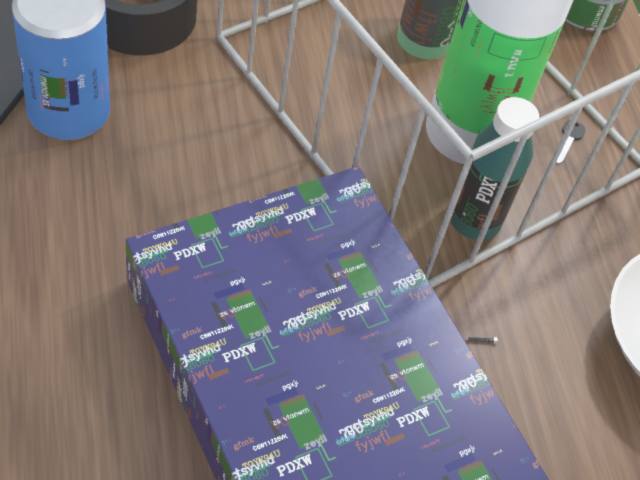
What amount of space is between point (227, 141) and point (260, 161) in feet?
0.108

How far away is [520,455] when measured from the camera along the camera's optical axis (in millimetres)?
719

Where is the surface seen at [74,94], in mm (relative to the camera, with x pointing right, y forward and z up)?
(-186, 842, 110)

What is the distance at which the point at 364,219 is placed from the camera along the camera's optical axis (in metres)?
0.810

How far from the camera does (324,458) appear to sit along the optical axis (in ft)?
2.300

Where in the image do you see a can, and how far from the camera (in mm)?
(64, 65), 814 mm

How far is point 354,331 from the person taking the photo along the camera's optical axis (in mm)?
756

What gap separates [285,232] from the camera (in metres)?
0.795

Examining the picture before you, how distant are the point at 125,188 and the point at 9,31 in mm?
186

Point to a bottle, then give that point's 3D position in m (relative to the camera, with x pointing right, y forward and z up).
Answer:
[494,171], at (0.127, 0.813, 0.050)

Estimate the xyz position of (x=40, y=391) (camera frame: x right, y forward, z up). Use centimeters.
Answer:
(-19.2, 76.4, -10.4)

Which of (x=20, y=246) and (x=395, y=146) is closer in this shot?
(x=20, y=246)

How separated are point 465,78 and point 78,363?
35.9 centimetres

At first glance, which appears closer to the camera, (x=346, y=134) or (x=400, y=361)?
(x=400, y=361)

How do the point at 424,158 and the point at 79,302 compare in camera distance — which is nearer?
the point at 79,302

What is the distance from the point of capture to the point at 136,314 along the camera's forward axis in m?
0.808

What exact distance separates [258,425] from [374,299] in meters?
0.126

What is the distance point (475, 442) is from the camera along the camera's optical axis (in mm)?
720

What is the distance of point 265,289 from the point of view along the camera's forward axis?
30.16 inches
